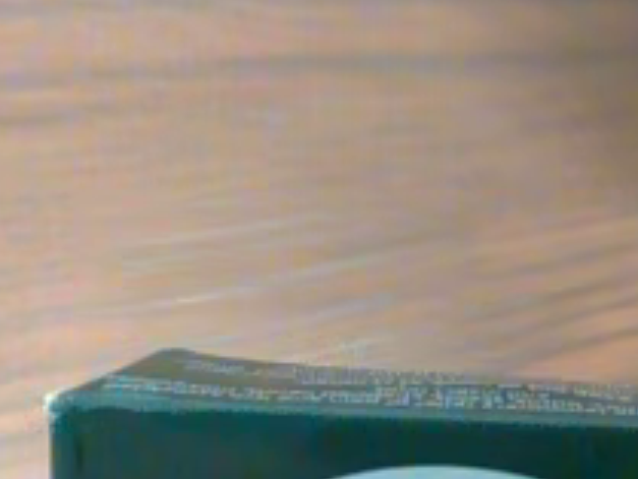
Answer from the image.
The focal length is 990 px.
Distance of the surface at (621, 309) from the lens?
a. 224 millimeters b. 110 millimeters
a. 224 millimeters
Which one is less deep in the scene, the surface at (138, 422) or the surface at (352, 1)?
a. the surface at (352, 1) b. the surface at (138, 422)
b. the surface at (138, 422)
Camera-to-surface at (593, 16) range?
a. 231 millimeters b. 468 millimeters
a. 231 millimeters
